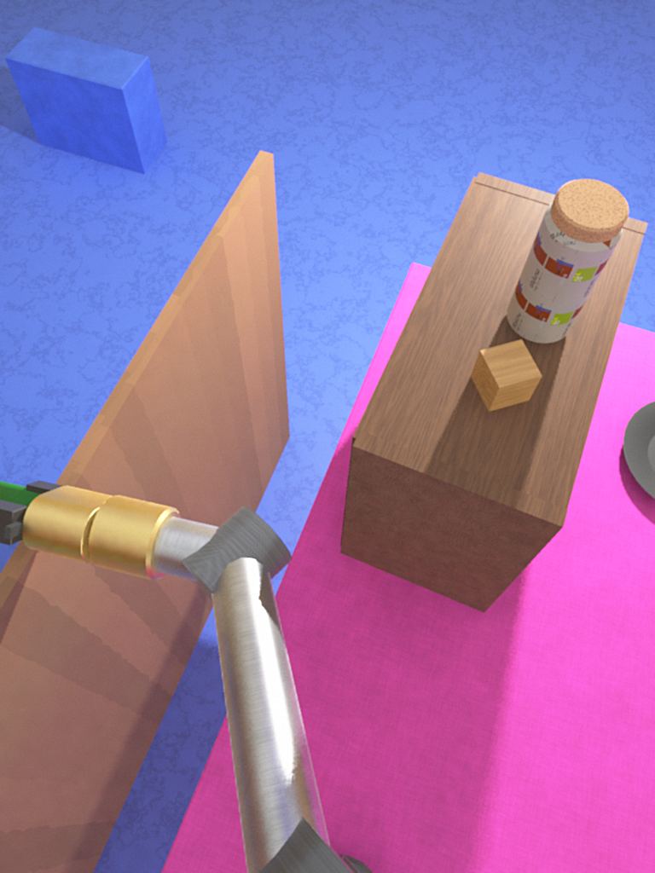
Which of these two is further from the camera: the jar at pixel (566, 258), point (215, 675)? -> point (215, 675)
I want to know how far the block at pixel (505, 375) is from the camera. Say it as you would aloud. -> fifty-seven centimetres
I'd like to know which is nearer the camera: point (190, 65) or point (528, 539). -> point (528, 539)
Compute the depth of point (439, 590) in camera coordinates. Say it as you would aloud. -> eighty centimetres
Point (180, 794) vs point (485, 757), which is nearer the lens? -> point (485, 757)
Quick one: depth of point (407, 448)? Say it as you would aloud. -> fifty-eight centimetres
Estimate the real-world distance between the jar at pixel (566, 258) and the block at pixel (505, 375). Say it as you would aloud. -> ten centimetres
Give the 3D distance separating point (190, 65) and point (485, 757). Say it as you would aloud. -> two hundred forty-nine centimetres
